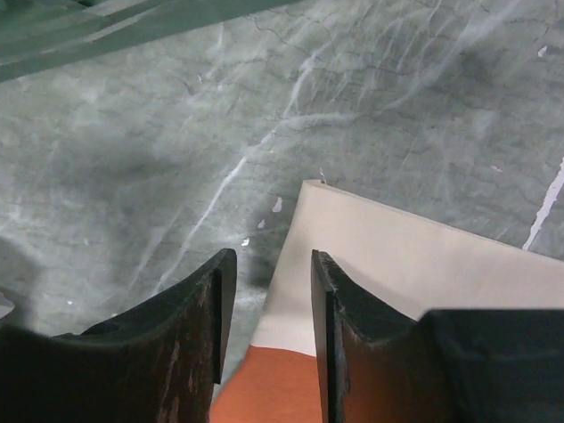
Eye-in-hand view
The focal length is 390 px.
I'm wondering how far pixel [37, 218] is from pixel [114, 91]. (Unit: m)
0.071 m
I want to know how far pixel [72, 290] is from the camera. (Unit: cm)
18.5 cm
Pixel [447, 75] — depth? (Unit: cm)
14.5 cm
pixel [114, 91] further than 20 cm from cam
No
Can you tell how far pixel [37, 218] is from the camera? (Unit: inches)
7.1 in
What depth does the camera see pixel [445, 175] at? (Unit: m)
0.153 m
